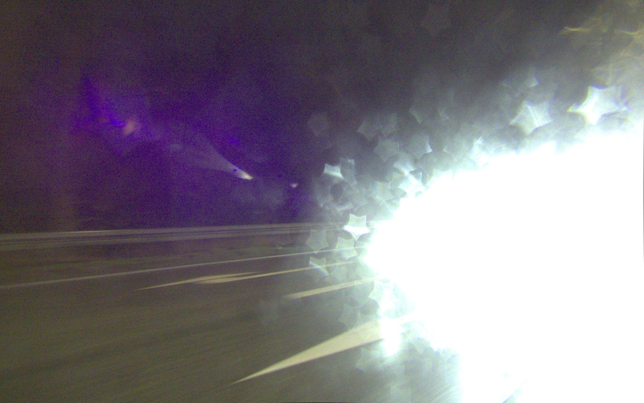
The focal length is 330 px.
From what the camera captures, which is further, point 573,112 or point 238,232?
point 573,112

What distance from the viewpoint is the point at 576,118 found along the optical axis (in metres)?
41.5

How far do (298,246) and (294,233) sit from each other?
1538 millimetres

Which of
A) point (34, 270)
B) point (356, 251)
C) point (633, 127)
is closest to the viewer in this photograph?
point (34, 270)

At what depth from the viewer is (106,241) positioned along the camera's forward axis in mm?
6936

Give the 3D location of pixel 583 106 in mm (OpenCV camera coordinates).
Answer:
(33075, -10903, 41505)

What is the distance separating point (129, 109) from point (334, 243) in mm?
7539

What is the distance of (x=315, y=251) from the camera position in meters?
9.89

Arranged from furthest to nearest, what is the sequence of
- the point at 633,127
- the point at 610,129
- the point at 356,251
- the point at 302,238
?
the point at 610,129 → the point at 633,127 → the point at 302,238 → the point at 356,251

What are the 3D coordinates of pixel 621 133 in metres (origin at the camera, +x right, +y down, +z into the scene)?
(37.19, -7.58, 40.79)

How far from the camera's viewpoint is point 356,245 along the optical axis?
11.2 m

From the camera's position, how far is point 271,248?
30.9 ft

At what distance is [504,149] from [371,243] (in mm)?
39028

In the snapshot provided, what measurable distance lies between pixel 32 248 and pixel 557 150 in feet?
176

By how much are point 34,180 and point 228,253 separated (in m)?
6.00

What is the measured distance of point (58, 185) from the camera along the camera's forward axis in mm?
11153

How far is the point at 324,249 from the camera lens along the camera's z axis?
1011 centimetres

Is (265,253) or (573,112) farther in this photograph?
(573,112)

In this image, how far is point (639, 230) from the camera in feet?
43.6

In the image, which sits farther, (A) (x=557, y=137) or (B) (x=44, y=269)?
(A) (x=557, y=137)

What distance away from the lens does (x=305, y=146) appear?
15822 mm

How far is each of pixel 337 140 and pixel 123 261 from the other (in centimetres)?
1141

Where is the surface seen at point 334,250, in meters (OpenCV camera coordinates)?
(0.54, 1.59, 10.50)
